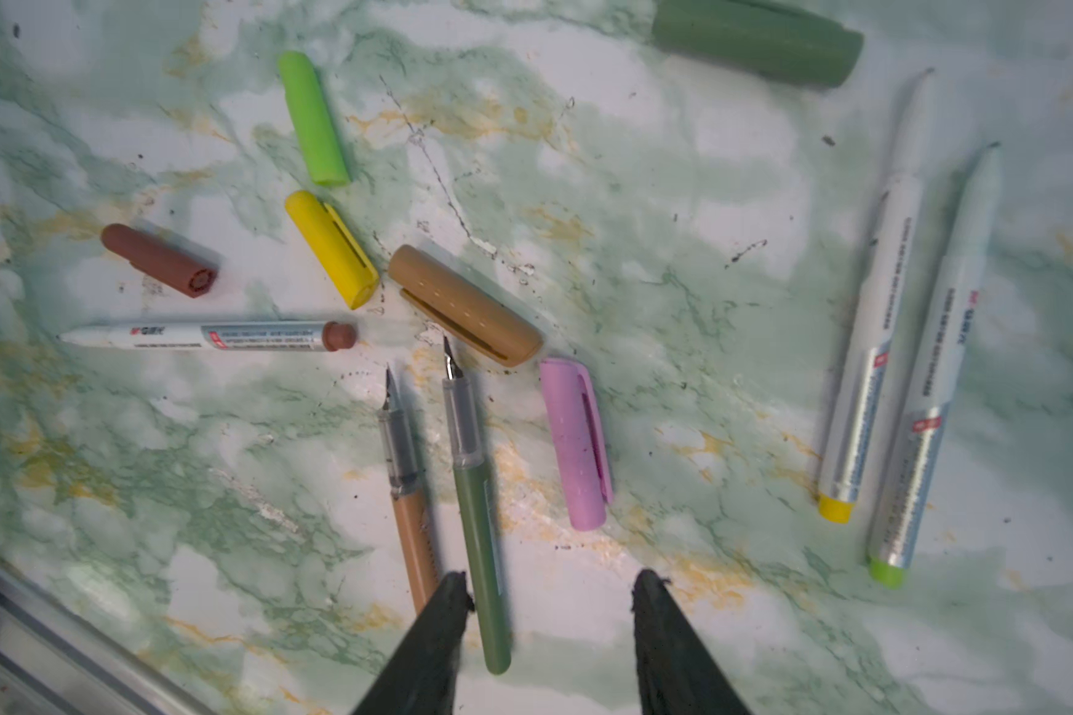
I need the width of the pink cap near (576, 444).
=> Probably around 0.018 m.
Could you tell me how far apart the tabletop near (690, 191) and the dark green cap near (754, 42) really are?
=> Somewhere around 0.040 m.
What does the pink cap near (576, 444) measure lengthwise?
=> 0.057 m end to end.
